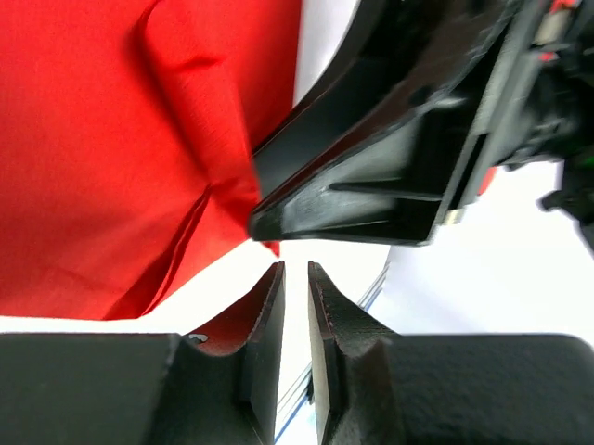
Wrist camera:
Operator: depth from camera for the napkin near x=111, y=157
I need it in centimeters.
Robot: 12.2cm
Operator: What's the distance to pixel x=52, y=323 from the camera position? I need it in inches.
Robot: 4.8in
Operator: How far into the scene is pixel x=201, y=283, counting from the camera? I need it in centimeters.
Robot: 18.9cm
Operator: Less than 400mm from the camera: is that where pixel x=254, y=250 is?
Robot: yes
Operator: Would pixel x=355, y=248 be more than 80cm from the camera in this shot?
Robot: no
